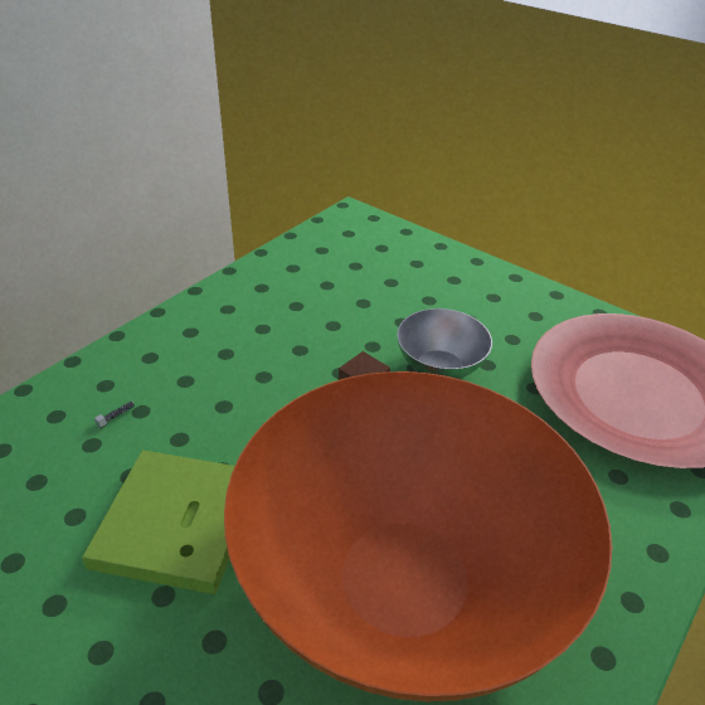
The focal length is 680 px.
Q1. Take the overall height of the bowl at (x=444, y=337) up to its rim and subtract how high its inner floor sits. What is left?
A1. 3.4 cm

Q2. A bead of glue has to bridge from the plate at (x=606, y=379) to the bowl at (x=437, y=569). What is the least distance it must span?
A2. 9.5 cm

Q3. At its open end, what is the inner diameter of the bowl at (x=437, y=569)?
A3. 22.2 cm

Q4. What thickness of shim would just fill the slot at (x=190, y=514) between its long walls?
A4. 0.8 cm

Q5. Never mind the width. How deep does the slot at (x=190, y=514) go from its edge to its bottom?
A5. 0.4 cm

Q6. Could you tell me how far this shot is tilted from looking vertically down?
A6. 49 degrees

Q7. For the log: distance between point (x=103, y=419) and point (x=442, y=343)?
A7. 30.4 cm

